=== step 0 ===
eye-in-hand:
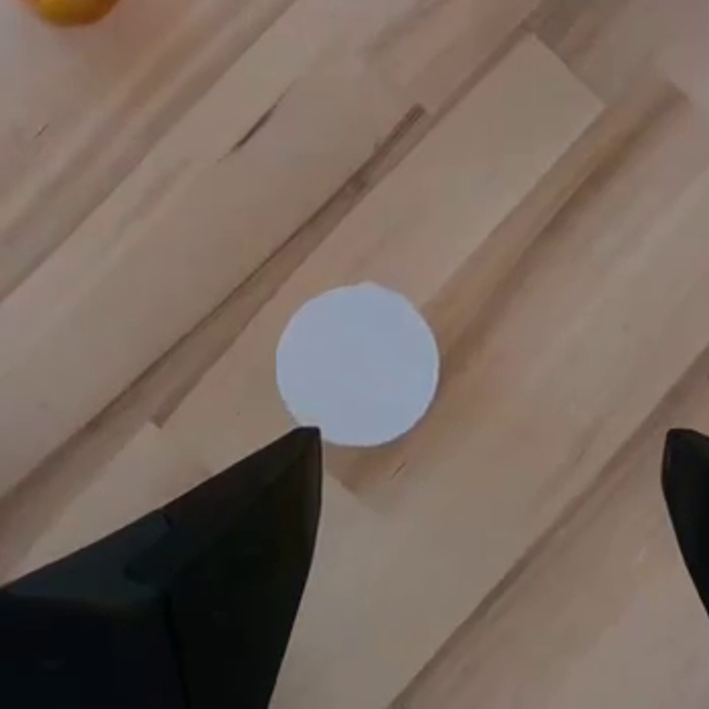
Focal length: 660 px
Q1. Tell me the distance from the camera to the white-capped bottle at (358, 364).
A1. 18.5cm

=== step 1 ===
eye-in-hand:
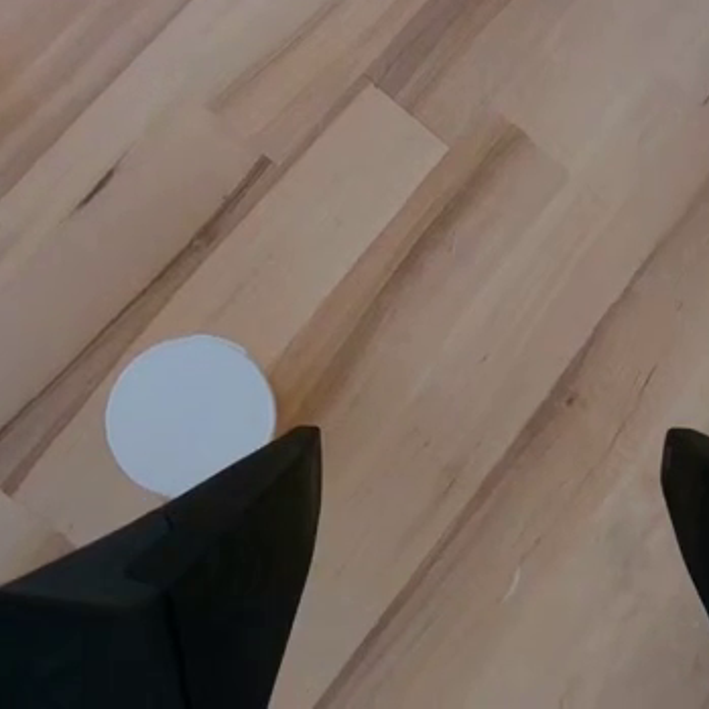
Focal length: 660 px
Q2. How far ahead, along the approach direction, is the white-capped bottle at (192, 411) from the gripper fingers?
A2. 7.0cm

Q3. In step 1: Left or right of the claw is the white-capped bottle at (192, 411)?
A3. left

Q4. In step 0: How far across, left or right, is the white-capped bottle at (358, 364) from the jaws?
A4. 3.4cm left

